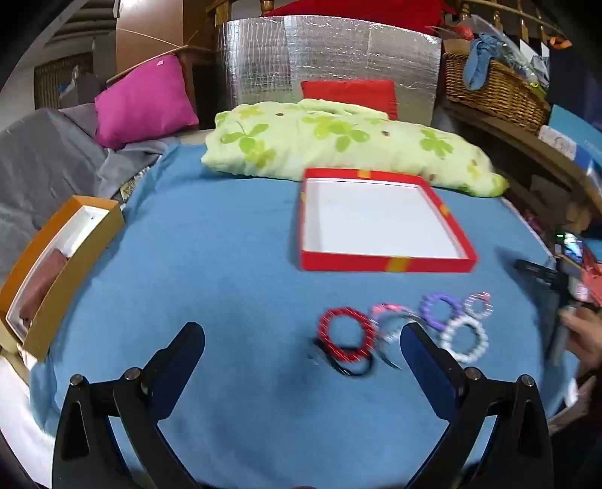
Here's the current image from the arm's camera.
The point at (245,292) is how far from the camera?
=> 26.7 centimeters.
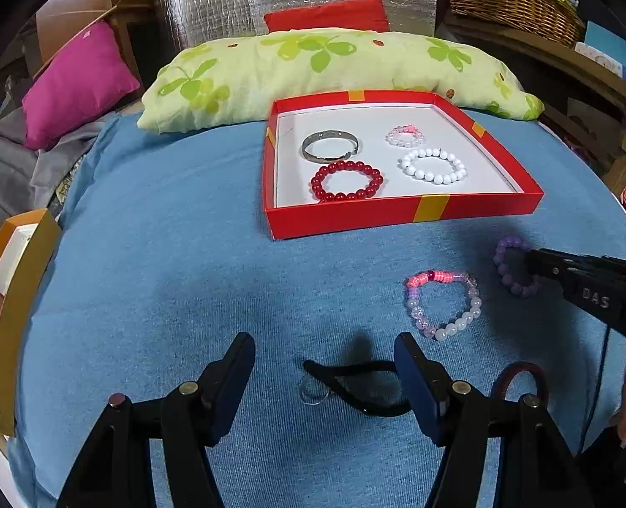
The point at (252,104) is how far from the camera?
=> 33.9 centimeters.
